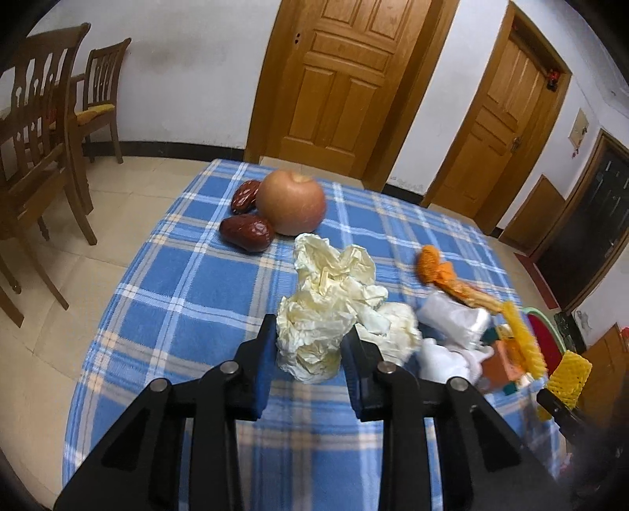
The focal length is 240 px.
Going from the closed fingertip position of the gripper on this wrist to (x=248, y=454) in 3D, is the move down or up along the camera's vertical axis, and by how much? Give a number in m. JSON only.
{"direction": "down", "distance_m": 0.084}

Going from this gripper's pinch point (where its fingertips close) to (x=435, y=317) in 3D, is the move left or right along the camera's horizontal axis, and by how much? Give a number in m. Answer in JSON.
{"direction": "right", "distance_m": 0.110}

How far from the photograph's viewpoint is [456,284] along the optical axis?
0.792 ft

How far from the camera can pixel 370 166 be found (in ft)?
5.383

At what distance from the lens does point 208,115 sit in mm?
1190

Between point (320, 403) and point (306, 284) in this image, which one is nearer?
point (306, 284)

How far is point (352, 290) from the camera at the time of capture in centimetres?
11.8

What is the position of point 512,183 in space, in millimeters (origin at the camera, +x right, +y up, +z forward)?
(1838, 706, 1561)

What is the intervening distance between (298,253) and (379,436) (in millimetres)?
141

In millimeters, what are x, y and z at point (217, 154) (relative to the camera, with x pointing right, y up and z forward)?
(-616, 695, 1392)

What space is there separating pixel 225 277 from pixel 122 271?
2.807 ft

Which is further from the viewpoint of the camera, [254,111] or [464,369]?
[254,111]

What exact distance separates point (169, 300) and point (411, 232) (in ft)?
1.028

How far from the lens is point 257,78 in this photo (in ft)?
3.459

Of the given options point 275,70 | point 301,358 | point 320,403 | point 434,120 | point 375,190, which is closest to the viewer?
point 301,358

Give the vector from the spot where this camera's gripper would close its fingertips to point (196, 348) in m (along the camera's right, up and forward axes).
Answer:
(-0.081, -0.028, 0.019)

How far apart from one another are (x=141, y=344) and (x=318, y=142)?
1714 mm

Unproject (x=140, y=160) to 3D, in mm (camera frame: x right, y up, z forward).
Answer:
(-1211, 705, 1283)

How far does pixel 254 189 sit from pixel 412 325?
0.705 feet

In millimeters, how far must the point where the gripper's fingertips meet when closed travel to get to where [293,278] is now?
92

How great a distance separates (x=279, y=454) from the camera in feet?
0.374

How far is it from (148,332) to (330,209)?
257 millimetres

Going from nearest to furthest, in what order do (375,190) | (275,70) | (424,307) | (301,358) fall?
(301,358) < (424,307) < (275,70) < (375,190)

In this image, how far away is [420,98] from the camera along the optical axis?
3.700 ft

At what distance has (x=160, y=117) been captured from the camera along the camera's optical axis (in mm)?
1135

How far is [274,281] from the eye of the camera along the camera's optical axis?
211 mm
